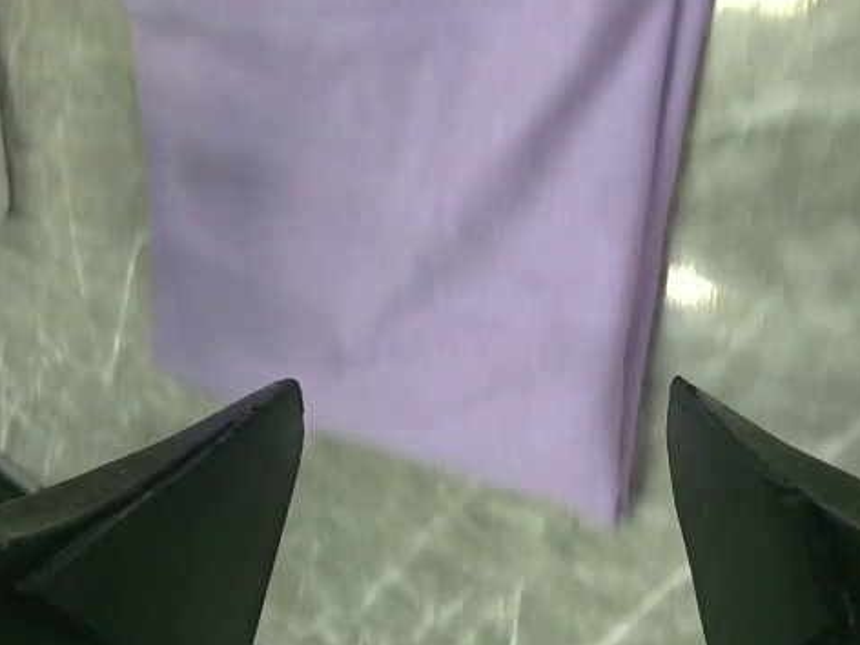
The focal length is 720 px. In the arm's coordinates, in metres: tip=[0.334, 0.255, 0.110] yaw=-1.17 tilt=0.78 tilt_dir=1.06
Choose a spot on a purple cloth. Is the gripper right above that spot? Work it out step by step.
Purple cloth: pixel (416, 81)
Going straight down, the gripper lands at: (640, 299)
Error right in the image ≈ -0.085 m
Error up in the image ≈ 0.065 m
Image right, in the arm's axes = (cos(yaw), sin(yaw)) = (cos(-1.17), sin(-1.17)) = (0.390, -0.921)
Image up, in the arm's axes = (-sin(yaw), cos(yaw)) = (0.921, 0.390)
Move = error right × image right + error up × image up = -0.085 × (0.390, -0.921) + 0.065 × (0.921, 0.390) = (0.027, 0.104) m
New position = tip + move = (0.334, 0.255) + (0.027, 0.104) = (0.361, 0.359) m
Length of the move = √(0.027² + 0.104²) = 0.107 m
Lined up (within 0.02 m)? 0.107 ≥ 0.02, so no
